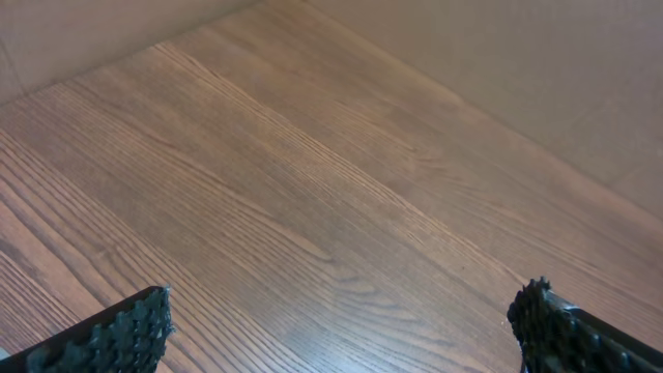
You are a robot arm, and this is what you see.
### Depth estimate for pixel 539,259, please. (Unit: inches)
21.2

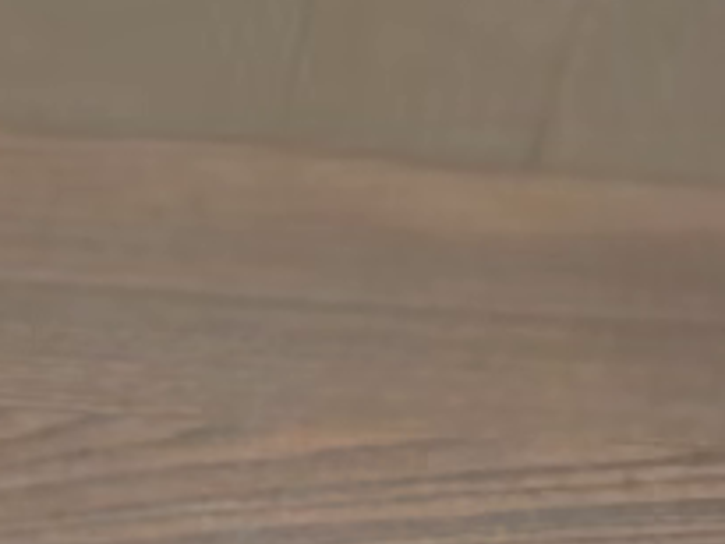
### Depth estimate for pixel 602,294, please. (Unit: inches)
22.0

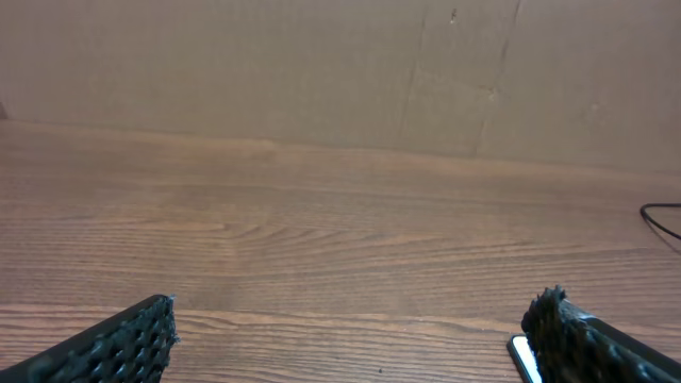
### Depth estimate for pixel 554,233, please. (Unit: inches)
17.6

